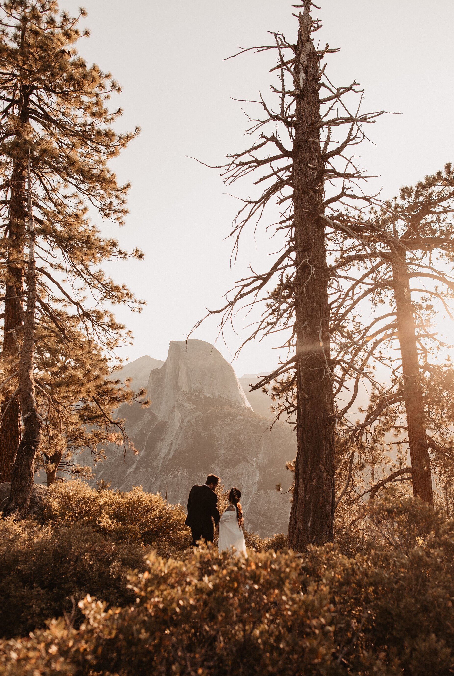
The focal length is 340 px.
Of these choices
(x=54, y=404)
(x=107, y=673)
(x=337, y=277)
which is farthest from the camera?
(x=54, y=404)

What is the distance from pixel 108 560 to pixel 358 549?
326 cm

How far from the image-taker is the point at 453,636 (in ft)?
6.77

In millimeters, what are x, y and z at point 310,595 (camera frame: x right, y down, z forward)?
(490, 1511, 2008)

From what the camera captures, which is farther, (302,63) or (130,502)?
(130,502)

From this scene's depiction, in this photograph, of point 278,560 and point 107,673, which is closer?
point 107,673

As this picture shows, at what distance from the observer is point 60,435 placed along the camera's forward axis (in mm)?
8332

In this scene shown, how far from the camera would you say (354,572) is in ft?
8.58

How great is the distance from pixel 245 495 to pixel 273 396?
67.1m

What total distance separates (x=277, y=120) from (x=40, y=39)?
5.86 meters

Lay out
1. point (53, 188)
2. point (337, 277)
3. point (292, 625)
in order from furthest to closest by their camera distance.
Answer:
point (53, 188), point (337, 277), point (292, 625)

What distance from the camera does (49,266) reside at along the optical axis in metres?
7.54

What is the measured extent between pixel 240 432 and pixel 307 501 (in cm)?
7587

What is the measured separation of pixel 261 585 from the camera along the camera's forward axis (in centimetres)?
220

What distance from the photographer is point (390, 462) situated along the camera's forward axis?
8.27 m

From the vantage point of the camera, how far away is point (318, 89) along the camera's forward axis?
5139mm

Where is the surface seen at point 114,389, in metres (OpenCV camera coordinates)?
(-2.79, 1.28, 8.48)

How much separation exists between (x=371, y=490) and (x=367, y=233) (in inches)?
200

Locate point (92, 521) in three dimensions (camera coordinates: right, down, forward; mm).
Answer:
(-2439, 3324, 6181)

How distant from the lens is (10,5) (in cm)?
716

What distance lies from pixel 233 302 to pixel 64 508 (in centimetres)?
516

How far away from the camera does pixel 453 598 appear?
222 centimetres

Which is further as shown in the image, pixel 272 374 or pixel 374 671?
pixel 272 374
